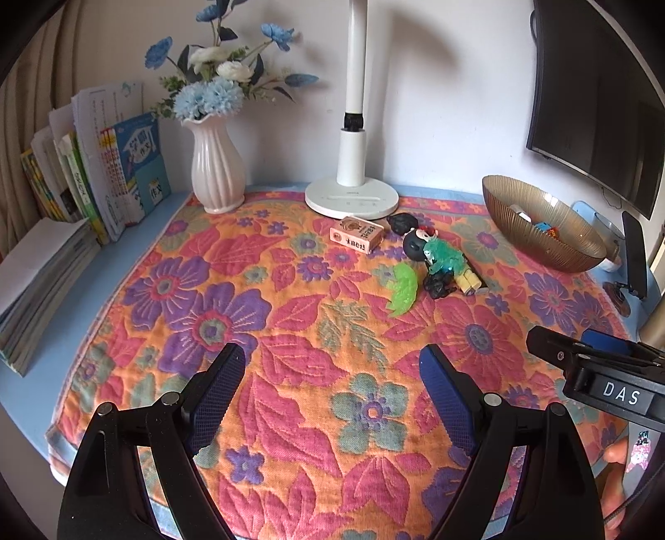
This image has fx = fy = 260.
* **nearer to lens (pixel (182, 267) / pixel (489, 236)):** pixel (182, 267)
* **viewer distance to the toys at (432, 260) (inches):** 9.8
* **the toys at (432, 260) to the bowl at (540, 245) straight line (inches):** 6.8
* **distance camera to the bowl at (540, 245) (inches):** 9.8
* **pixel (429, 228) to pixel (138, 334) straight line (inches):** 14.6
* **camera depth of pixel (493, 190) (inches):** 15.4
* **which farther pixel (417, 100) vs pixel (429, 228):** pixel (417, 100)
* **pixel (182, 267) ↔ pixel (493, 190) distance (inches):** 20.8
